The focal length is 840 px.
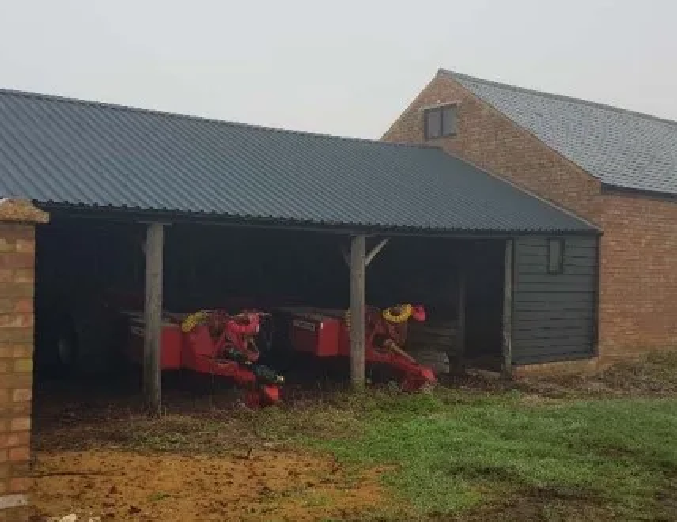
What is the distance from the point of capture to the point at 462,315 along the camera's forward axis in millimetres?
16132

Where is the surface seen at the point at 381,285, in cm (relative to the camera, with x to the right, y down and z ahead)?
(89, 51, 1730)

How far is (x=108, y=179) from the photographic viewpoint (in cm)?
1133

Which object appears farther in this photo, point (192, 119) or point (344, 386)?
point (192, 119)

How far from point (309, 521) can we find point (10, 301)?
280 centimetres

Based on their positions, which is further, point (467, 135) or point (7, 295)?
point (467, 135)

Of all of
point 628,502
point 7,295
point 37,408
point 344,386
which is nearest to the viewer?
point 7,295

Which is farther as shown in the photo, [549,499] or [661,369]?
[661,369]

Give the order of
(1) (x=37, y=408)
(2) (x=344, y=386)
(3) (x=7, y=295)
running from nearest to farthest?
(3) (x=7, y=295), (1) (x=37, y=408), (2) (x=344, y=386)

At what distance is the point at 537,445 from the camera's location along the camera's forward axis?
918cm

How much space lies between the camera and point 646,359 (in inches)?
687

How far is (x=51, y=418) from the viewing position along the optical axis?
10.4 meters

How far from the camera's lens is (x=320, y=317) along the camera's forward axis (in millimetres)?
13317

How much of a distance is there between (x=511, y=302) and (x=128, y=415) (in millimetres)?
7547

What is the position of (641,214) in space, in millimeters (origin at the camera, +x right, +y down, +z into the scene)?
(6254, -965, 17518)

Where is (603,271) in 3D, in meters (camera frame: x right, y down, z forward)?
(5.23, 0.20, 16.73)

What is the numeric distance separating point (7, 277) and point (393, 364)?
29.5 feet

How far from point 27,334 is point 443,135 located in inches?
648

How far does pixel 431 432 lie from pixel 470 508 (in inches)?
121

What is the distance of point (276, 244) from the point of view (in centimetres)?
1693

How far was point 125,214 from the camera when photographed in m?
10.4

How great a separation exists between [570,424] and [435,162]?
940cm

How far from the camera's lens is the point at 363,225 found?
12.6 m
